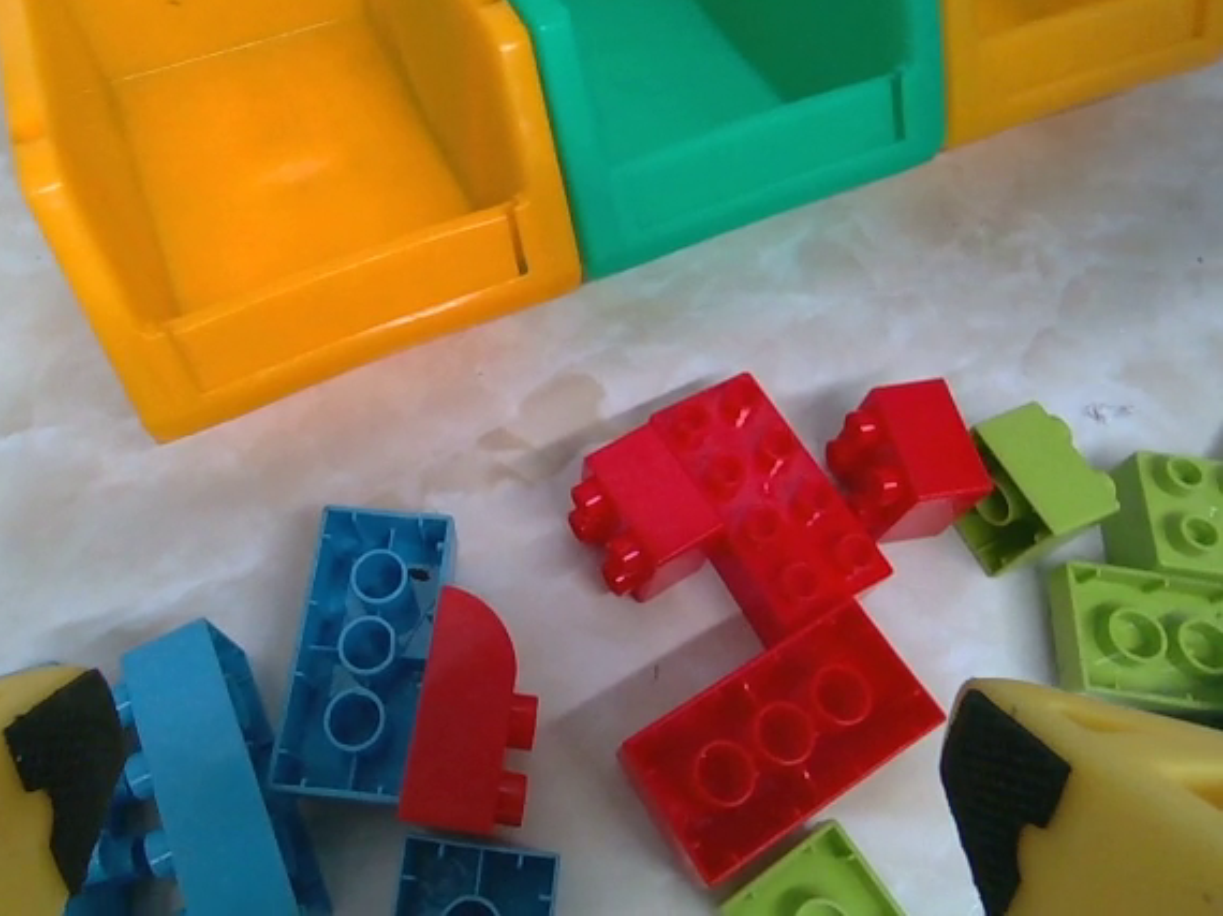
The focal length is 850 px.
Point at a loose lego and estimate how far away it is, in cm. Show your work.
Pixel: (773, 734)
Opposite edges: (658, 824), (893, 651)
Apparent size = sqrt((893 - 658)**2 + (824 - 651)**2) = 292 px
Real size ~ 6.5 cm
Depth = focal length * real size / apparent size = 850 * 6.5 / 292 = 18.9 cm
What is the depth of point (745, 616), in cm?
21.4
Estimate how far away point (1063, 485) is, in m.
0.198
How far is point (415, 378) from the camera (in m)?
0.248
